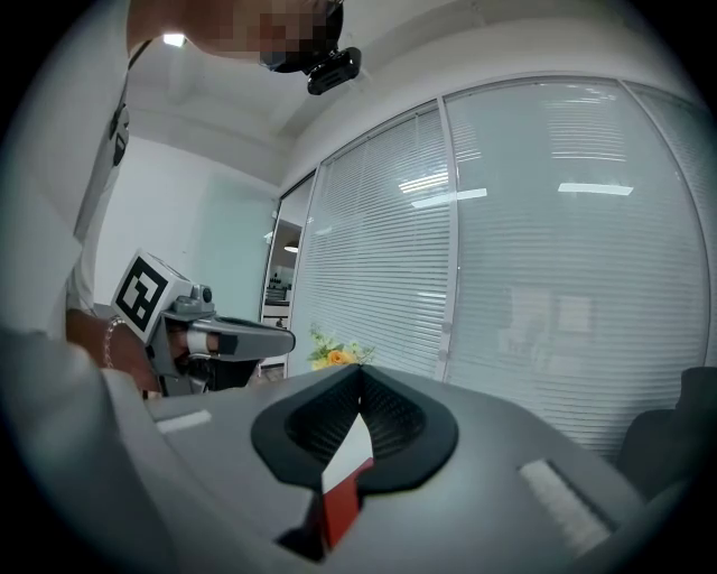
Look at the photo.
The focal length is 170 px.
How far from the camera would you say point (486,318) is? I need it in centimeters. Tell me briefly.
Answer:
45.1 centimetres or so.
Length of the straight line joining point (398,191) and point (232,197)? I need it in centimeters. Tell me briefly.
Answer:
Roughly 198.3 centimetres in a straight line.
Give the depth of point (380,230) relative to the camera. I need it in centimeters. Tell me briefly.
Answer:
Depth: 78.7 centimetres.
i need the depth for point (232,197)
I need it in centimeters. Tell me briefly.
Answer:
About 160.6 centimetres.
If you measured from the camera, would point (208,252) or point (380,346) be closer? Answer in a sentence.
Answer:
Point (380,346) is closer to the camera.
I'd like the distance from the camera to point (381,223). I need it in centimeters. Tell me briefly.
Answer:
Approximately 78.8 centimetres.
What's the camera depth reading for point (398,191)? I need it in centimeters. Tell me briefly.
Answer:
Maybe 74.8 centimetres.
